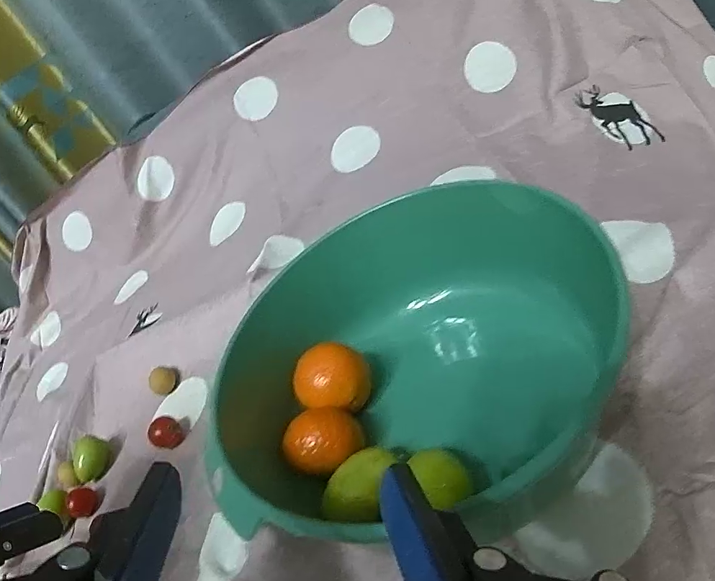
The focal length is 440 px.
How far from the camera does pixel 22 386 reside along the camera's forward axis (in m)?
0.565

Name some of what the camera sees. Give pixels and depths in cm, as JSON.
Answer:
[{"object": "green bowl", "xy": [598, 266], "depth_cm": 17.3}]

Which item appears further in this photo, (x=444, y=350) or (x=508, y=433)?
(x=444, y=350)

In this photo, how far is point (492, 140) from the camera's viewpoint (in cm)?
44.1

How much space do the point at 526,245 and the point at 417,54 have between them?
390 mm

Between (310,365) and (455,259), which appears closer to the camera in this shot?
(310,365)

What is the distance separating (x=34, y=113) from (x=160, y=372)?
94.2cm

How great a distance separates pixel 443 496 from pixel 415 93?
1.578ft

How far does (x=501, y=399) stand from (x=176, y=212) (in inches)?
22.62

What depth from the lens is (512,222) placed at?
9.30 inches

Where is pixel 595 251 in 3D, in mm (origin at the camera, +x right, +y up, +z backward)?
(105, 20, -175)

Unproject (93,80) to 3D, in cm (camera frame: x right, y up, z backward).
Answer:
(-60.9, 55.0, -86.1)

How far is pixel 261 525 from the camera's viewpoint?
0.475ft

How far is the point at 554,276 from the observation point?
0.745 feet

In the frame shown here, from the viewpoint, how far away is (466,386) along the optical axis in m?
0.241

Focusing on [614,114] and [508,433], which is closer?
[508,433]

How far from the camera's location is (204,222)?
2.026 ft

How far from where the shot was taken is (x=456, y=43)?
0.482 meters
